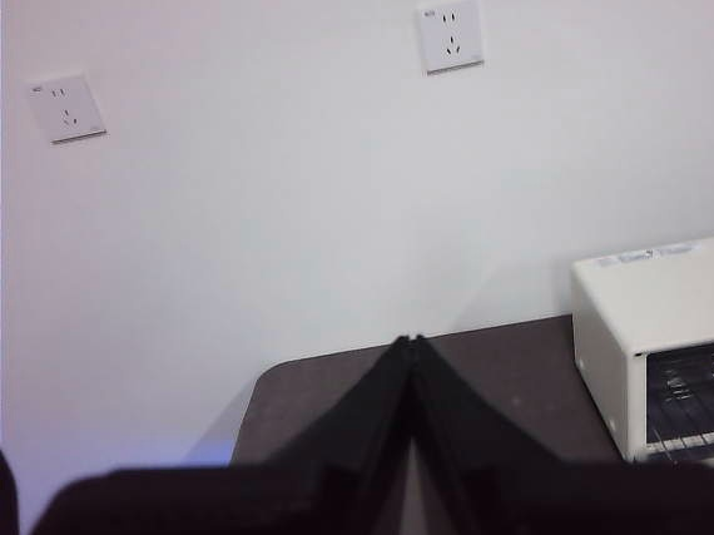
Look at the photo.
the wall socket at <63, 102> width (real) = 9 cm
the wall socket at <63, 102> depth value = 84 cm
